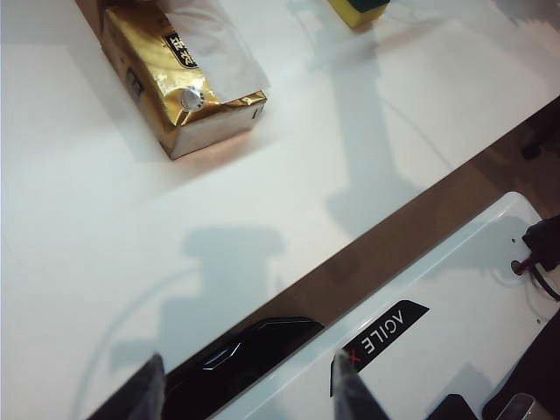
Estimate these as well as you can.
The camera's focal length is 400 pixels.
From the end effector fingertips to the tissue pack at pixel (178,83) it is 310 mm.
